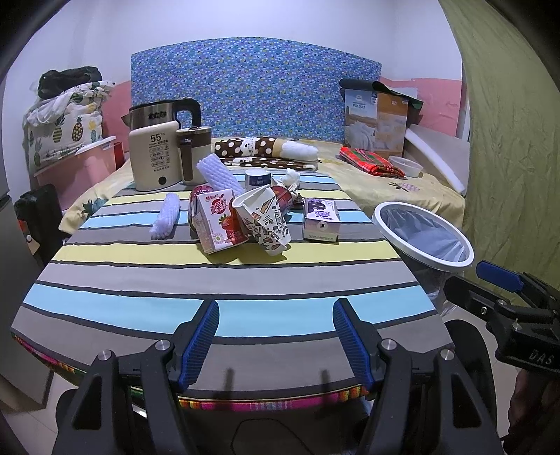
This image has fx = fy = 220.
- Who's closer to the camera, point column 184, row 377 or point column 431, row 132?
- point column 184, row 377
- How far away does point column 427, row 319 sit from the point where this was shot?
- ~0.193 m
- What's the distance from my viewpoint to point column 242, row 342?
- ~0.173 m
